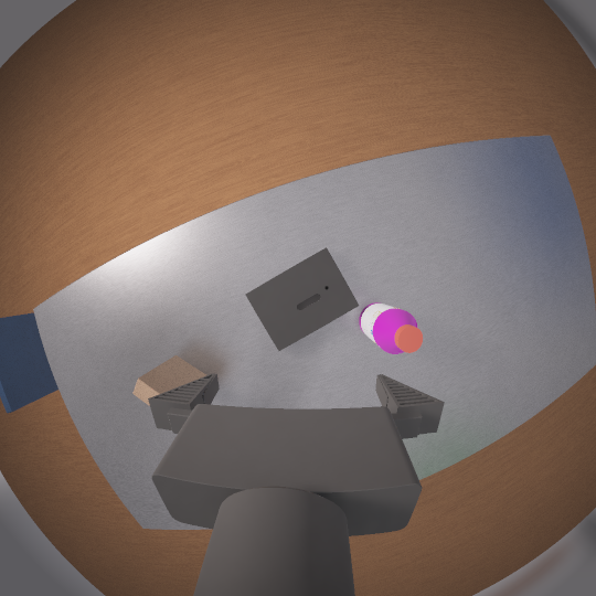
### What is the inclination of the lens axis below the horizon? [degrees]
86

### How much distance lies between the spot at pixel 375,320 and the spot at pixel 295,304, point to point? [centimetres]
12.3

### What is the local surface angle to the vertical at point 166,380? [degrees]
0

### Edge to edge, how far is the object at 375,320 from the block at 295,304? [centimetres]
1.5

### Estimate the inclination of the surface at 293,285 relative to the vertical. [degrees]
90

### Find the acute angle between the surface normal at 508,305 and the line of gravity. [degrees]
0

